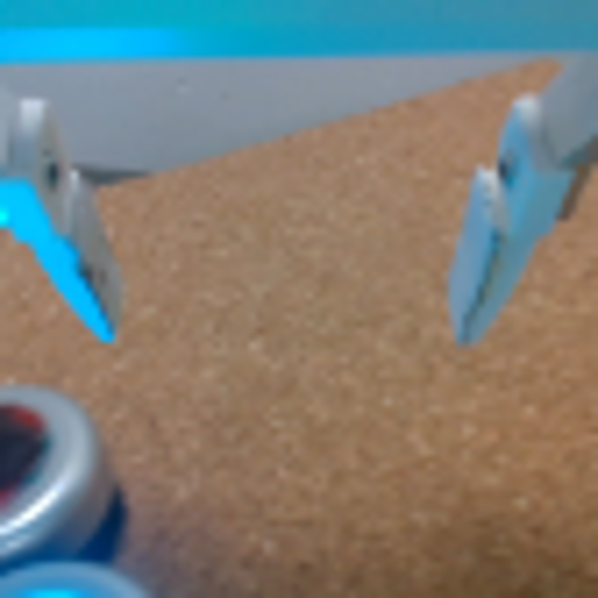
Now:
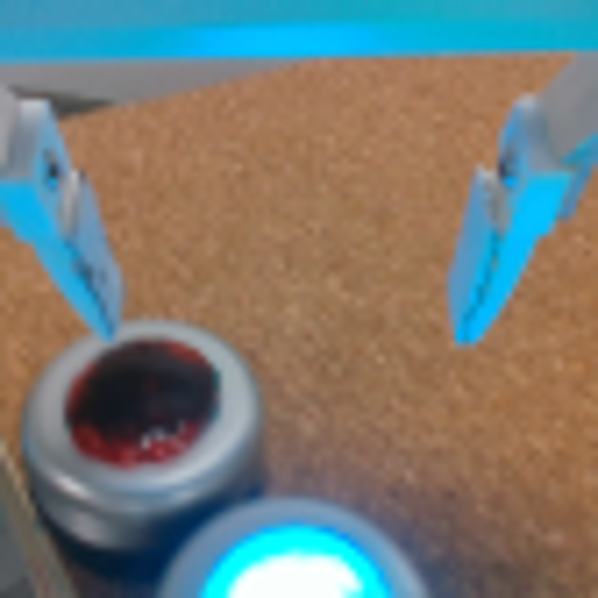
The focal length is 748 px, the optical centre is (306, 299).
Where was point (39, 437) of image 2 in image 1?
out of view
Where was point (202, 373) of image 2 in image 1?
[32, 433]
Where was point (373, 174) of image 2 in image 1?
[337, 227]
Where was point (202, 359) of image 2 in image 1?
[39, 419]
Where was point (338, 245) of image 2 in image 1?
[277, 300]
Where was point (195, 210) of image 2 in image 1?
[151, 268]
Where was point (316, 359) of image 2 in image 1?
[217, 418]
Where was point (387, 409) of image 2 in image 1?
[271, 472]
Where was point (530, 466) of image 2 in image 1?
[404, 540]
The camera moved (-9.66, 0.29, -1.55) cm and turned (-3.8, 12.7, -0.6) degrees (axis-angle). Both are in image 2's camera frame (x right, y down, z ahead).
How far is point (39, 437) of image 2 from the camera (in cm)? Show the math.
Same point in image 1: out of view, so can't triangulate
Estimated depth ≈ 20.3 cm
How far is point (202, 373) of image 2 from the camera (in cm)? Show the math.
Same point in image 1: (32, 433)
Lens distortion: small
Without the rotation = (32, 433) rotated by (3.8, -12.7, 0.6) degrees = (-174, 391)
Disparity in x = -174 - 202 = -376 px
Pixels from centre = -174 - 306 = -480 px
Depth = (focal length * move right - pixels from centre * move ahead) / disparity = (748 * (-9.66) - (-480) * (-1.55)) / (-376) = (-7225.68 - 744) / (-376) = -7969.68 / (-376) = 21.2 cm
